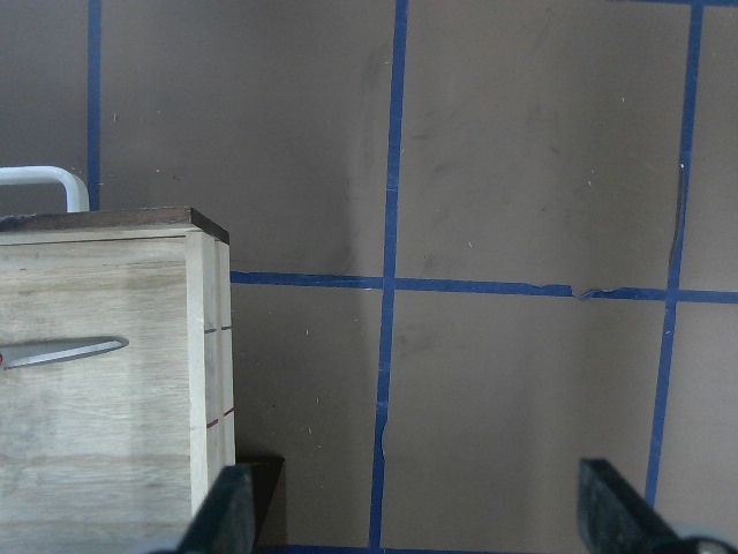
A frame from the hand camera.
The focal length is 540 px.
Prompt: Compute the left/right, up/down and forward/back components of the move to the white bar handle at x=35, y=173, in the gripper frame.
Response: 20.8 cm left; 10.3 cm up; 15.8 cm forward

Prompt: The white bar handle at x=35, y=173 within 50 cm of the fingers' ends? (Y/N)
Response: Y

